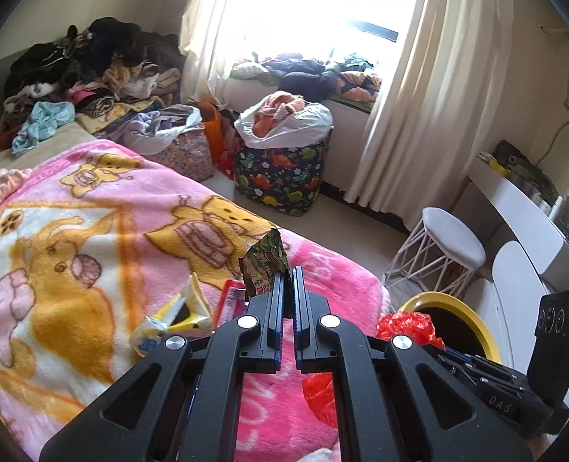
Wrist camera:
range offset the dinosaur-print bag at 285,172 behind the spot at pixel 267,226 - 28 inches
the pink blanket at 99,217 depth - 13 inches
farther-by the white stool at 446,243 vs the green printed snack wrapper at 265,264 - 21 inches
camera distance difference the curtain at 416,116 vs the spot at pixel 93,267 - 29 inches
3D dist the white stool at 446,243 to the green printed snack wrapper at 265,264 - 32 inches
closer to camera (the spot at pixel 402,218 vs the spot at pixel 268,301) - the spot at pixel 268,301
